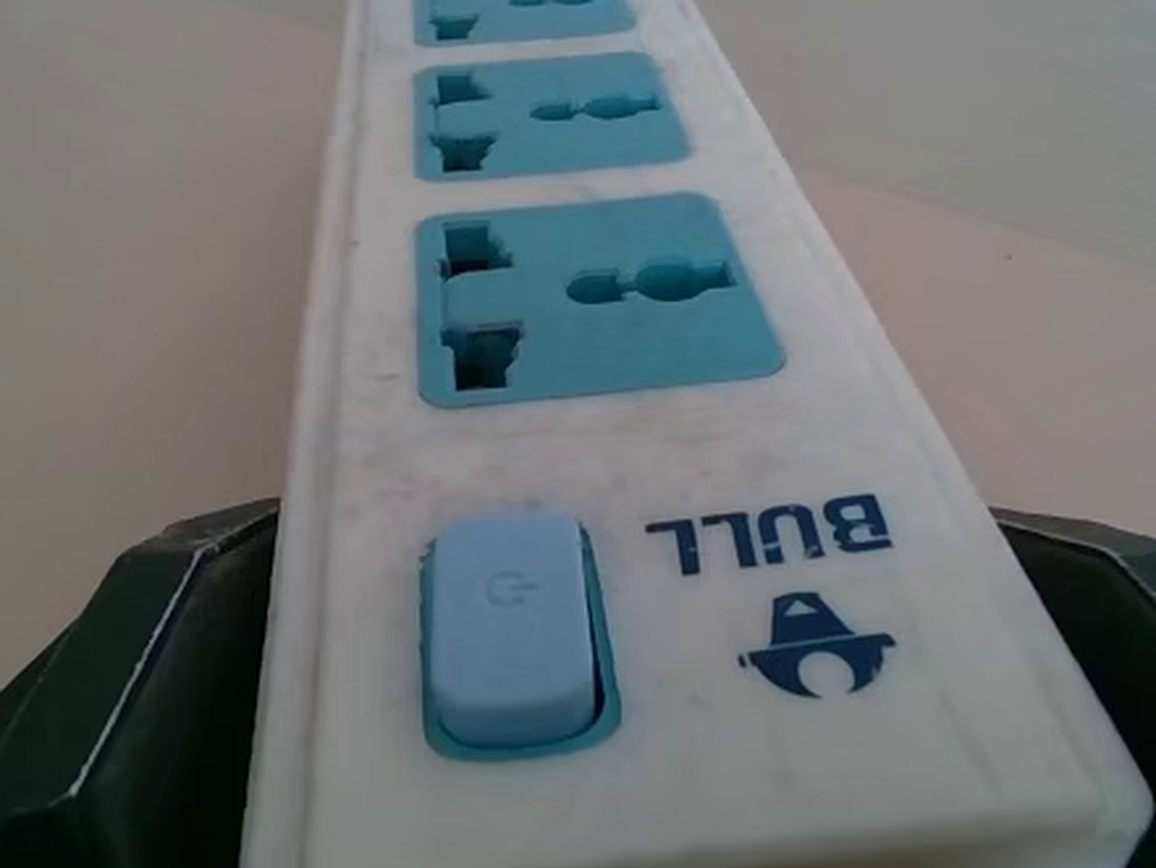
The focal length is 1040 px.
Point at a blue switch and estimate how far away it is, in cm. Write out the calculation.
Pixel: (504, 646)
Edge pixels: (504, 512), (521, 753)
Size in pixels = √((521 − 504)² + (753 − 512)²) = 242 px
Real size ≈ 1.6 cm
Distance = focal length × real size ÷ size in pixels = 1040 × 1.6 ÷ 242 = 6.9 cm
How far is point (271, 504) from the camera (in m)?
0.089
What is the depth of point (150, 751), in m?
0.062
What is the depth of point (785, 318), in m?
0.090
